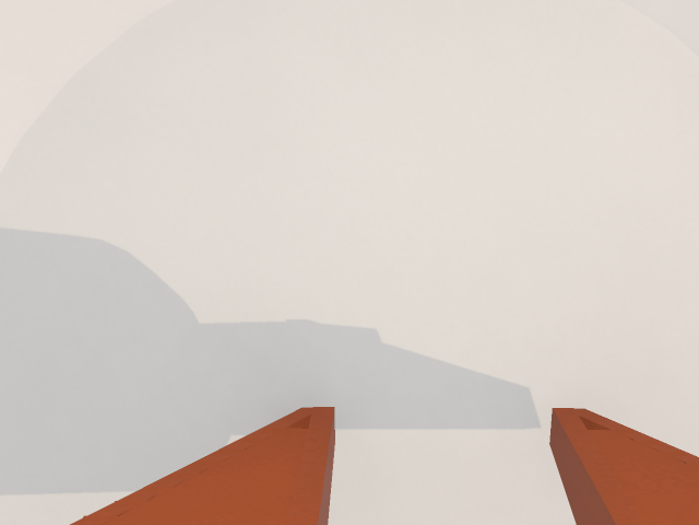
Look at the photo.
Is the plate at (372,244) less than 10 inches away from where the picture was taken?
yes

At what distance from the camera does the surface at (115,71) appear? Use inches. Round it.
5 inches or so.

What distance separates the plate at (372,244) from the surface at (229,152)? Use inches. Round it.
About 1 inch, straight-line.

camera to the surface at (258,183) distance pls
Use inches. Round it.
Somewhere near 5 inches.

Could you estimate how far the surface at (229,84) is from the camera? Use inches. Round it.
The camera is 5 inches from the surface at (229,84).

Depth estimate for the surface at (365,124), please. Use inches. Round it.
Looks like 5 inches.

